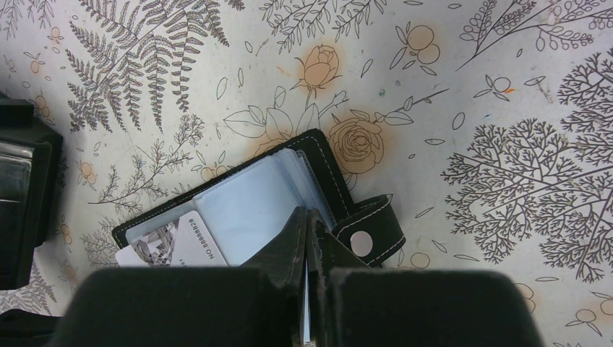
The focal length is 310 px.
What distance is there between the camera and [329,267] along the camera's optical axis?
0.079m

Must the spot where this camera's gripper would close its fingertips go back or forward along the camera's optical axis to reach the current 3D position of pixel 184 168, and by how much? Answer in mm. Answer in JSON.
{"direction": "forward", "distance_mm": 36}

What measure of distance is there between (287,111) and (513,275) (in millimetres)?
124

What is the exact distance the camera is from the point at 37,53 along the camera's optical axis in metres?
0.213

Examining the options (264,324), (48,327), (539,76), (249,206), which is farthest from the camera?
(48,327)

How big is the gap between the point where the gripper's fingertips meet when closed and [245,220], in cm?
3.6

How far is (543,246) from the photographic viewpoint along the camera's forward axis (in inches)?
4.92

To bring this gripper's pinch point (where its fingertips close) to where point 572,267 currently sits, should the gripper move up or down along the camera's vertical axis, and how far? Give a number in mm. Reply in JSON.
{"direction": "down", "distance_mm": 18}

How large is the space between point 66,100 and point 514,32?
0.260 metres

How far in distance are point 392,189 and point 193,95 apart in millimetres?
118

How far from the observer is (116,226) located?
0.217m

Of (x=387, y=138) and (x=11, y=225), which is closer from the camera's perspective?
(x=387, y=138)

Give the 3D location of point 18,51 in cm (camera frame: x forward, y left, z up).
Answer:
(21.9, 20.6, 8.9)

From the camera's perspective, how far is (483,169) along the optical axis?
0.419 ft

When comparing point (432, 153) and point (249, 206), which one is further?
point (249, 206)

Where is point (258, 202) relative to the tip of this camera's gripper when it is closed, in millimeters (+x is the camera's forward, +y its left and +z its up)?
(10, 25, 6)

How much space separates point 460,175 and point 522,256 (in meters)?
0.042

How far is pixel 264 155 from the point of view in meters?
0.163

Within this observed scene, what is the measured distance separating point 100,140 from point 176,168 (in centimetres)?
6.6

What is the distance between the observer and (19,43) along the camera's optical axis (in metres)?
0.217

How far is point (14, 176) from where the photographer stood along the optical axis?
18.5 centimetres

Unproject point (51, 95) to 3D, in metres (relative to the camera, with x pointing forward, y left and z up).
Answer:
(0.215, 0.180, 0.057)

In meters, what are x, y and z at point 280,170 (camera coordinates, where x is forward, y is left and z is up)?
(0.153, 0.014, 0.003)

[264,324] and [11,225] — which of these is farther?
[11,225]

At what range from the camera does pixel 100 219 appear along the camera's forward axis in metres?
0.222

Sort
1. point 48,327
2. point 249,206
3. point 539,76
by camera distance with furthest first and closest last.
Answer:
point 48,327 → point 249,206 → point 539,76

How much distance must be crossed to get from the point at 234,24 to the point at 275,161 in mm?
72
